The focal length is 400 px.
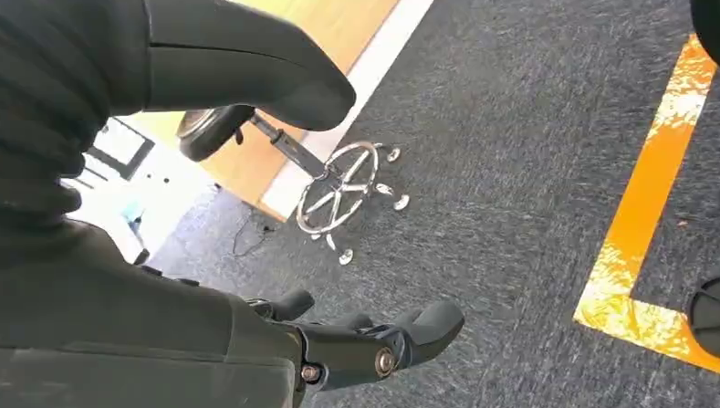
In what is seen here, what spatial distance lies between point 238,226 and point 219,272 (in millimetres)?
218

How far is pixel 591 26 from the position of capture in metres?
0.86

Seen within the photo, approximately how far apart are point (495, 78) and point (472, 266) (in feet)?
1.66

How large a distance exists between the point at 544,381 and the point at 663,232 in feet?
0.90

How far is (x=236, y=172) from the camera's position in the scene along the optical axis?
1367 mm

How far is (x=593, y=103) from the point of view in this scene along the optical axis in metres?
0.75

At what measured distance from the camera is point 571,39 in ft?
2.88

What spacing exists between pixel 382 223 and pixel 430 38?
2.249 feet

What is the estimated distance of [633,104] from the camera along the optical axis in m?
0.70

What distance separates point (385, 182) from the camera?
1077 mm

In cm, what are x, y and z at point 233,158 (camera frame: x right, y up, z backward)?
(-43.5, 15.6, -134.8)

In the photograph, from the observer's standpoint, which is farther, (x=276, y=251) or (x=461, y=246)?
(x=276, y=251)

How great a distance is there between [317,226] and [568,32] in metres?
0.80

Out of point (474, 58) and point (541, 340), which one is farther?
point (474, 58)

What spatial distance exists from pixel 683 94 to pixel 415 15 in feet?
3.34

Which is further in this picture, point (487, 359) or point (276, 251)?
point (276, 251)

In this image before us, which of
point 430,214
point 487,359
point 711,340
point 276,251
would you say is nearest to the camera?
point 711,340

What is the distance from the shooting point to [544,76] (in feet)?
2.88

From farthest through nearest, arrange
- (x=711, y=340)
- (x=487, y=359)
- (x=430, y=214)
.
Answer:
(x=430, y=214)
(x=487, y=359)
(x=711, y=340)

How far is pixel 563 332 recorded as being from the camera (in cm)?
58.5

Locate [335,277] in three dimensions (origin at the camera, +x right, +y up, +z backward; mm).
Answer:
(-64, -189, -1021)

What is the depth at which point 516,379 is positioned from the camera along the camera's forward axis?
59.6 centimetres

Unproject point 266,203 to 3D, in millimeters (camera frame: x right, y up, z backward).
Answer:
(-334, 3, -1414)
